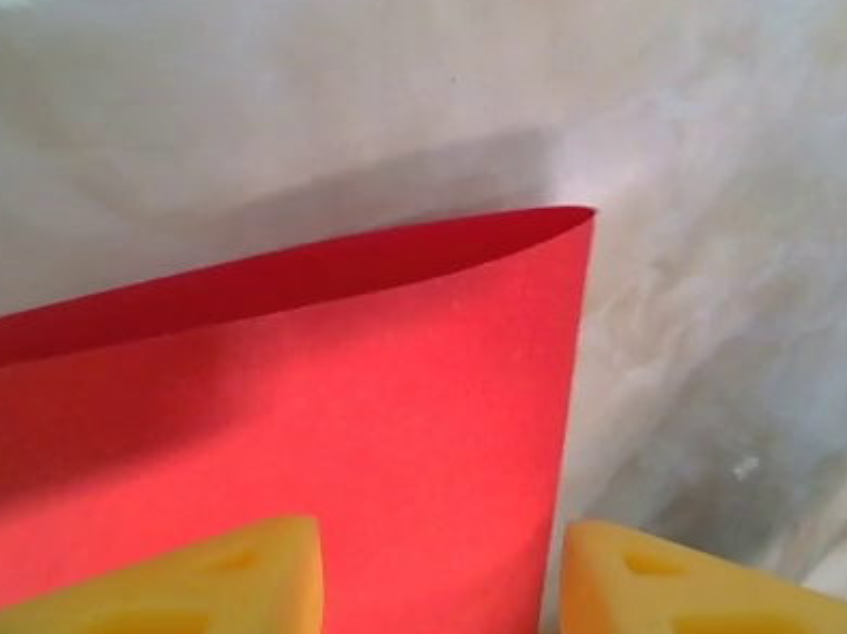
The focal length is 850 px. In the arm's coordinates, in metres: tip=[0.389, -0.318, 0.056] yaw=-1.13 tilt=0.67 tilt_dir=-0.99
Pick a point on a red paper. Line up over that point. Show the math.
Red paper: pixel (370, 383)
Going straight down, the gripper lands at: (288, 420)
Offset right in the picture ≈ 0.014 m
Offset up in the picture ≈ 0.001 m
Picture right, in the arm's axes = (cos(yaw), sin(yaw)) = (cos(-1.13), sin(-1.13)) = (0.427, -0.904)
Picture up, in the arm's axes = (-sin(yaw), cos(yaw)) = (0.904, 0.427)
Move = offset right × picture right + offset up × picture up = 0.014 × (0.427, -0.904) + 0.001 × (0.904, 0.427) = (0.007, -0.012) m
Goal = tip + move = (0.389, -0.318) + (0.007, -0.012) = (0.396, -0.330) m
Length of the move = √(0.007² + (-0.012)²) = 0.014 m
Lined up already (within 0.02 m)? 0.014 < 0.02, so yes
